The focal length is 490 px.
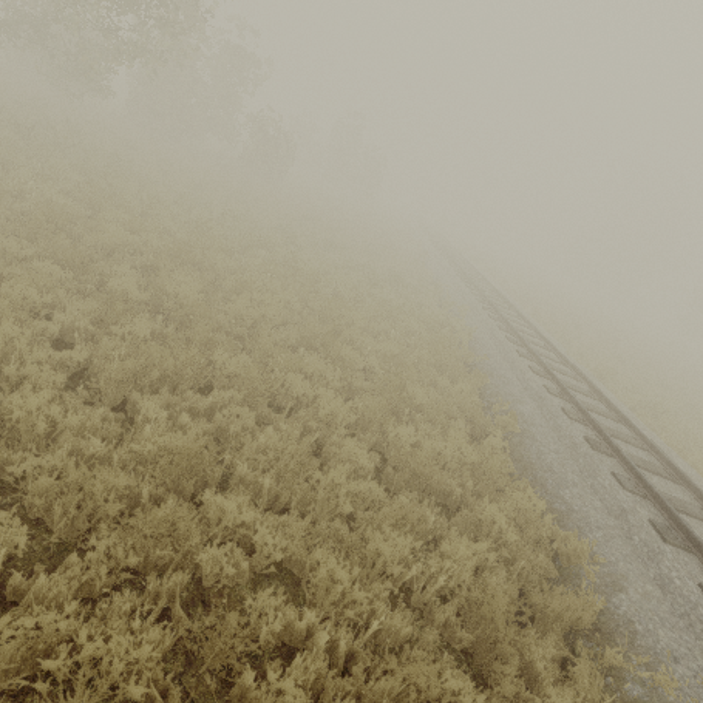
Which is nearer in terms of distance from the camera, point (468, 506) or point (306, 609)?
point (306, 609)

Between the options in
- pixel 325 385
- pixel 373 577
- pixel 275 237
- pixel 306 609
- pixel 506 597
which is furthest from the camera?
pixel 275 237

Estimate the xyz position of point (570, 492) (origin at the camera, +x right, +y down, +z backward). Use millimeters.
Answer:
(3417, 2156, -7630)

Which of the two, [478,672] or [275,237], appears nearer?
[478,672]

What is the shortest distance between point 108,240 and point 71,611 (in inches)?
315

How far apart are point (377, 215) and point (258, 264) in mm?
29684

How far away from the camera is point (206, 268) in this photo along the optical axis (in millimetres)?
10677

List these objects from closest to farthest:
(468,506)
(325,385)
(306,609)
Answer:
(306,609) → (468,506) → (325,385)

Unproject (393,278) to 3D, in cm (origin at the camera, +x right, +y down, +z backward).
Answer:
(147, -254, -1679)

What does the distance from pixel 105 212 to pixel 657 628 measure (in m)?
12.4

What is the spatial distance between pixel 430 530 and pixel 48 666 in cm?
405

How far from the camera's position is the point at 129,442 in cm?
513

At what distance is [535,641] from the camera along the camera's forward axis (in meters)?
5.03

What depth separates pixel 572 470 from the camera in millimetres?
8409

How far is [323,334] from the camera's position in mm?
9192

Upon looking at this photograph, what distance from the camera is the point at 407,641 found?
15.4 ft

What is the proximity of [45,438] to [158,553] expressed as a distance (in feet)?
6.07

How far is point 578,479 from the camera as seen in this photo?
8.17 metres

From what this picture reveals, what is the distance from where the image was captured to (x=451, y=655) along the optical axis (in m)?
4.65

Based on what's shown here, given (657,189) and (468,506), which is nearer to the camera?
(468,506)

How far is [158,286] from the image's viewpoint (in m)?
8.66
